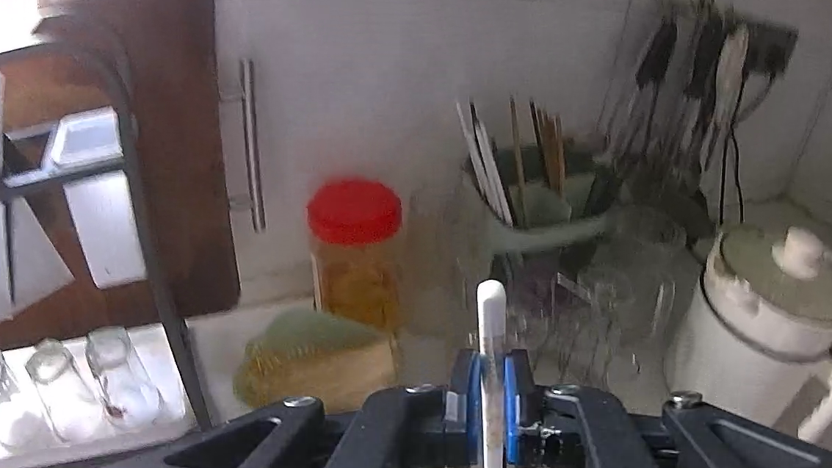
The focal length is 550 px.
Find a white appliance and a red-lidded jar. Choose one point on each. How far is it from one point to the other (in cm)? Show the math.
White appliance: at (773, 301), depth ≈ 46.2 cm
Red-lidded jar: at (353, 215), depth ≈ 49.9 cm
Difference across the image ≈ 39.6 cm
Depth difference = 49.9 - 46.2 = 3.7 cm
Straight-line distance = √(difference across the image² + depth difference²) = √(39.6² + 3.7²) = 39.8 cm
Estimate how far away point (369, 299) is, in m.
0.545
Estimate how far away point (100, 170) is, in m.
0.269
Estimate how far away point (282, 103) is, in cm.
47.4
